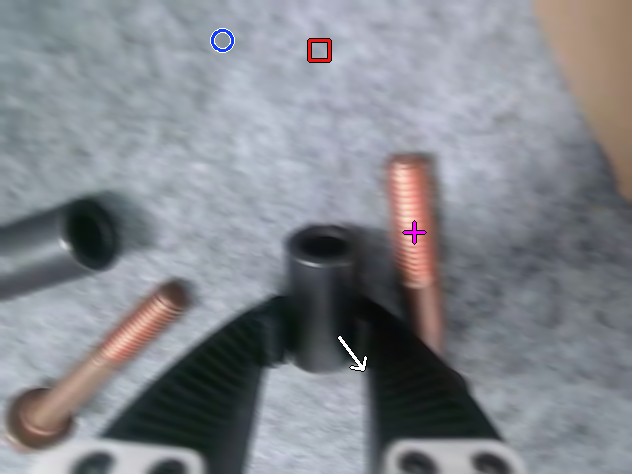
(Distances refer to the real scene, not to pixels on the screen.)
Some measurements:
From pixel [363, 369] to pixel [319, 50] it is 8.9 centimeters.
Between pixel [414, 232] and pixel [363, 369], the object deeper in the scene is pixel [363, 369].
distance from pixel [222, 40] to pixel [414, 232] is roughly 5.7 centimeters
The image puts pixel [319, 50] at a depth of 9.1 centimeters.
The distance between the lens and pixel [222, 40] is 9.0 centimeters.
